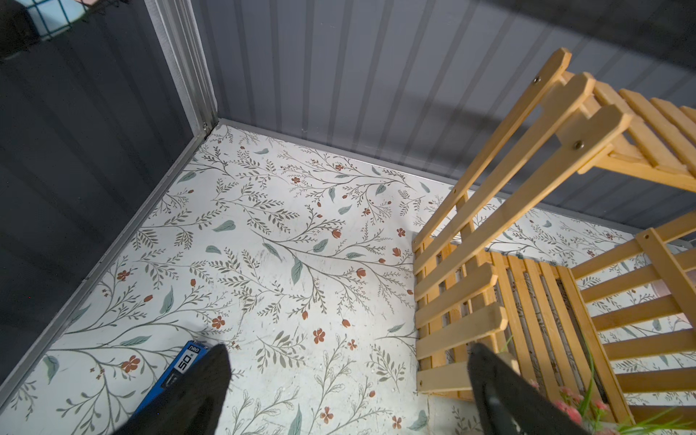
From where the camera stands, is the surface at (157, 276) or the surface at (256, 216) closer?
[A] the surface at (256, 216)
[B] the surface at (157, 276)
[B]
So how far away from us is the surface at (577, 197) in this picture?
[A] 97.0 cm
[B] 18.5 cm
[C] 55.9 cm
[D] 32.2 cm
[C]
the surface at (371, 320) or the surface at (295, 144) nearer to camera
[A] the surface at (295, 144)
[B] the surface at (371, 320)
[B]
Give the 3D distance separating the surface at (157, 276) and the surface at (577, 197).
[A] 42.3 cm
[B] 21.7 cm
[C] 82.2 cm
[C]
